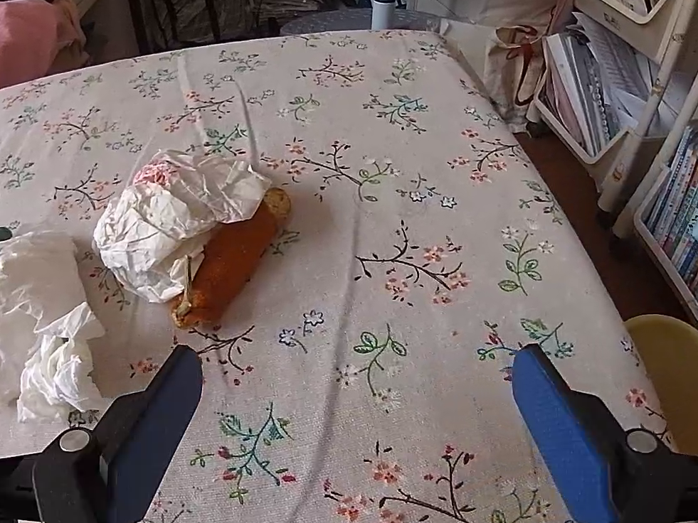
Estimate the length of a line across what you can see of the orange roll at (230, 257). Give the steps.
True span ≈ 2.7 cm
Endpoints: (207, 244), (255, 272)
Span in pixels = √((255 - 207)² + (272 - 244)²) = 56 px
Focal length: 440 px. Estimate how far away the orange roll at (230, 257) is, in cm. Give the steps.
Depth = focal length · true span / span in pixels = 440 · 2.7 / 56 = 21.2 cm
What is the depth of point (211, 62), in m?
0.36
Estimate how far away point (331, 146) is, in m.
0.28
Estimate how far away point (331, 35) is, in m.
0.39
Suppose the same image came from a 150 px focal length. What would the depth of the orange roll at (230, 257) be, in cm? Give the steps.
Depth = focal length · true span / span in pixels = 150 · 2.7 / 56 = 7.2 cm
